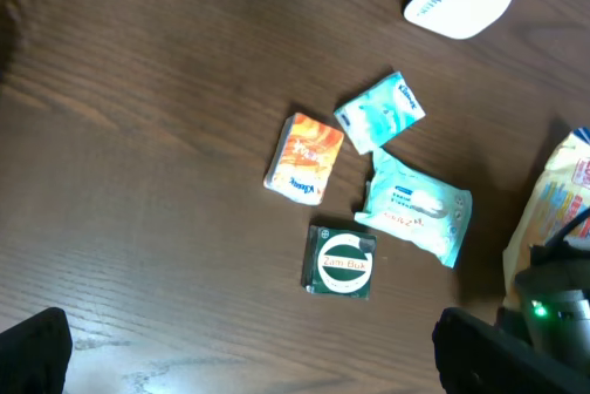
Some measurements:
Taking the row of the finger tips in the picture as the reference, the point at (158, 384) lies below it.
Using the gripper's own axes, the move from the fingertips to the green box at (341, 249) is 0.087 m to the right, 0.131 m down and 0.230 m forward.
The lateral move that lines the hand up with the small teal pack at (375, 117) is 0.122 m to the right.
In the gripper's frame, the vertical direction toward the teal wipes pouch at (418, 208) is down.
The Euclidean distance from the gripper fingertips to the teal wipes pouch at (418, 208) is 0.322 m.
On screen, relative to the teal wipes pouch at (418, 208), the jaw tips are lower.
